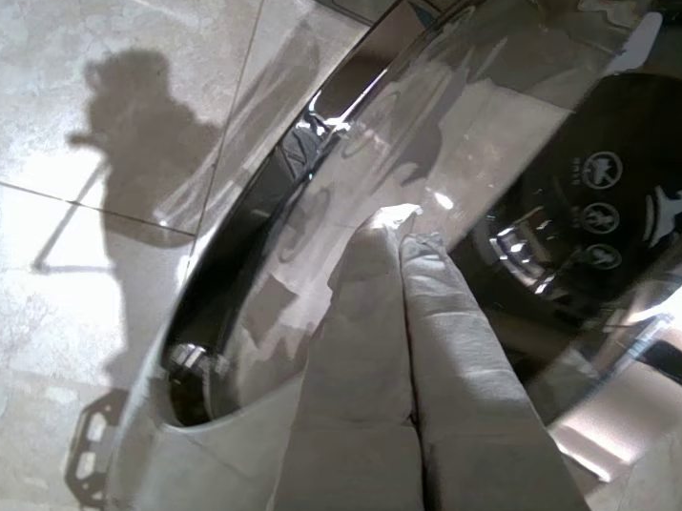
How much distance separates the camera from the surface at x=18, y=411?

88.1 centimeters.

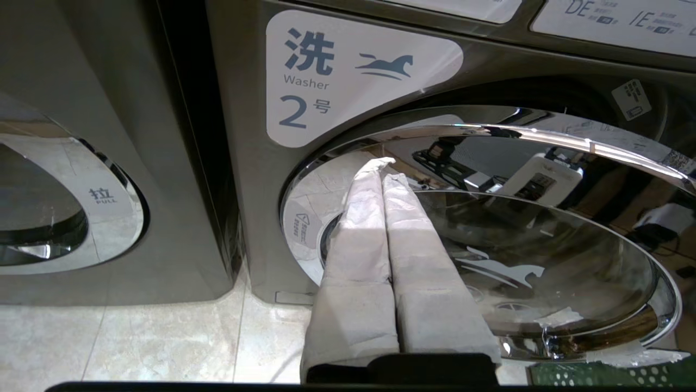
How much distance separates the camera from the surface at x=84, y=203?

47.0 centimeters.

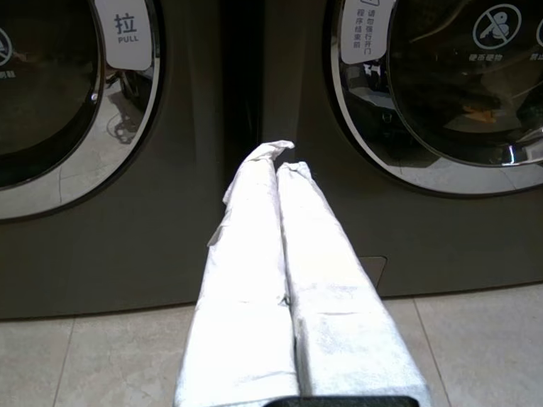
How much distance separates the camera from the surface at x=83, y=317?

91.8 centimeters.

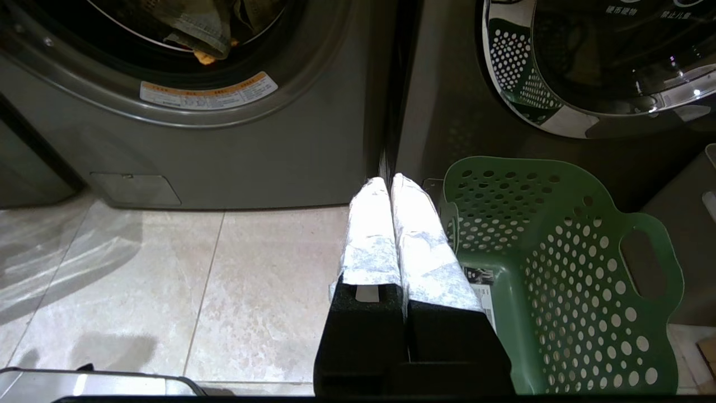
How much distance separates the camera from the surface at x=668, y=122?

60.6 centimeters.

